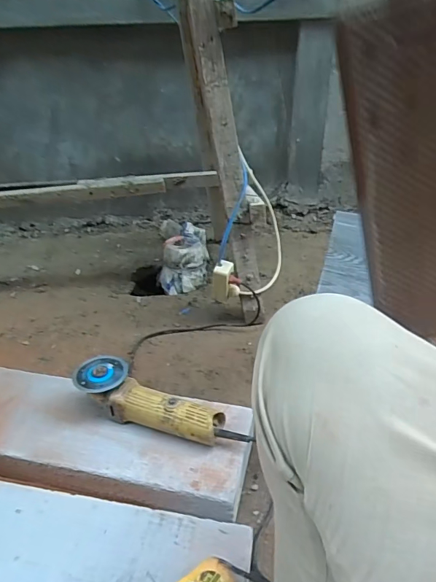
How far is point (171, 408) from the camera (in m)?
0.733
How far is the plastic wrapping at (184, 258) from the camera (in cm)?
144.4
